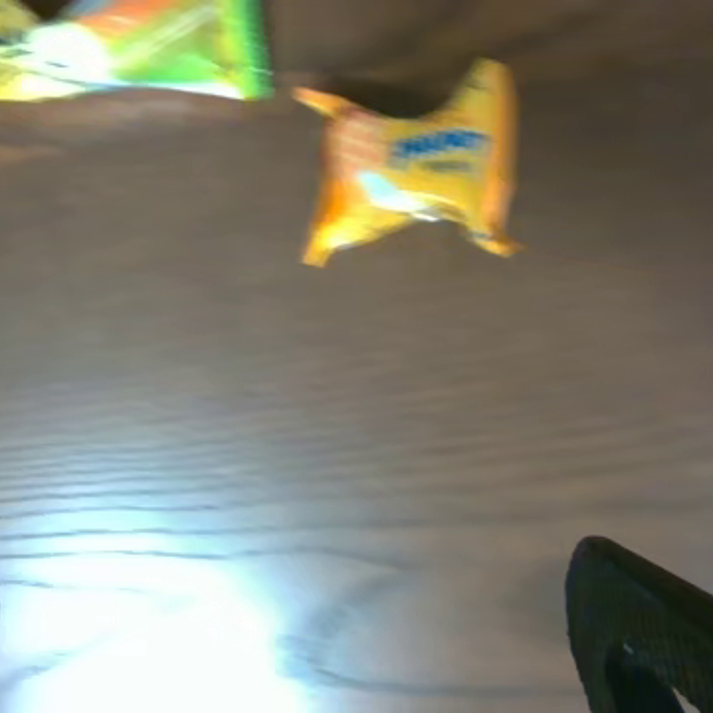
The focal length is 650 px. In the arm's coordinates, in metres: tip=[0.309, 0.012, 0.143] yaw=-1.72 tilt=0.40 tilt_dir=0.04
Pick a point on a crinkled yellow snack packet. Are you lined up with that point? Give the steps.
Crinkled yellow snack packet: at (127, 42)
Going straight down, the gripper lands at: (302, 432)
Offset right in the image ~ -0.058 m
Offset up in the image ~ 0.135 m
Image right, in the arm's axes = (cos(yaw), sin(yaw)) = (cos(-1.72), sin(-1.72)) = (-0.149, -0.989)
Image up, in the arm's axes = (-sin(yaw), cos(yaw)) = (0.989, -0.149)
Move = offset right * image right + offset up * image up = -0.058 * (-0.149, -0.989) + 0.135 * (0.989, -0.149) = (0.142, 0.037) m
Target = tip + move = (0.309, 0.012) + (0.142, 0.037) = (0.451, 0.049) m
Length of the move = sqrt(0.142**2 + 0.037**2) = 0.147 m
Lined up (within 0.02 m)? 0.147 >= 0.02, so no
